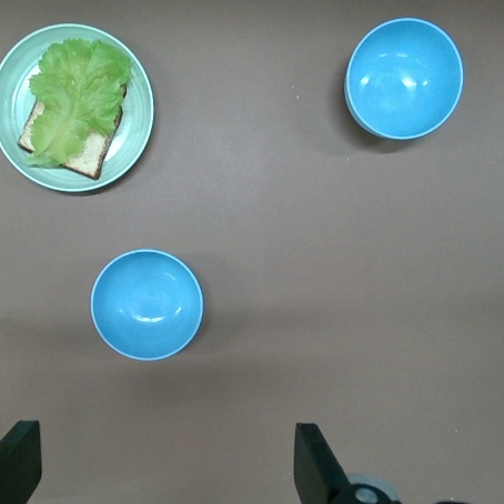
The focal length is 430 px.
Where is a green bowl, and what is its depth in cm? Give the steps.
Position in the image: (11, 98)
Opposite edges: (72, 23), (72, 191)
Span in pixels = 191 - 23 = 168 px
True span ~ 20.3 cm
Depth = focal length * true span / span in pixels = 430 * 20.3 / 168 = 52.0 cm
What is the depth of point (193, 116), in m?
0.55
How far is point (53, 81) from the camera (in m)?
0.52
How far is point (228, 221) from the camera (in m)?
0.56
